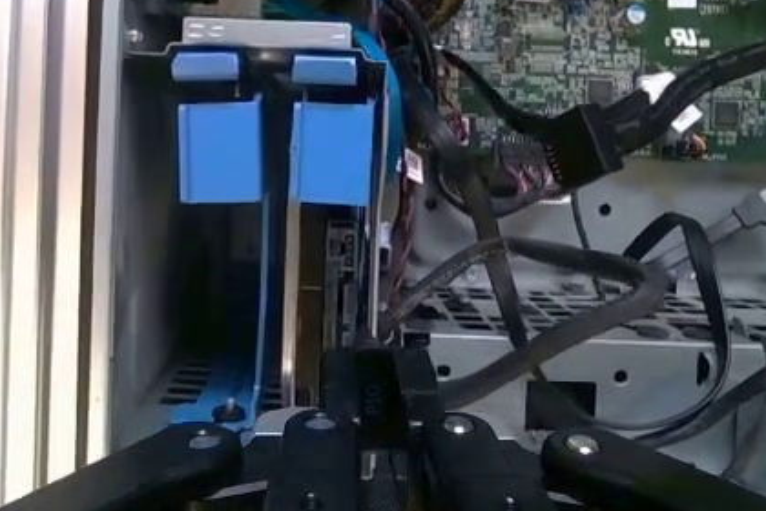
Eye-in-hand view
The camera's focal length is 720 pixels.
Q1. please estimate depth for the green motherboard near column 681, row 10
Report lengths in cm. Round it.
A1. 32 cm or so.

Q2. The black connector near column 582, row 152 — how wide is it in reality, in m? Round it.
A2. 0.03 m, roughly.

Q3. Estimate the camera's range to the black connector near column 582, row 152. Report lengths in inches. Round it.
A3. 12 in.

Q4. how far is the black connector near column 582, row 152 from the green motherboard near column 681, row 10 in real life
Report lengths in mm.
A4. Roughly 86 mm.

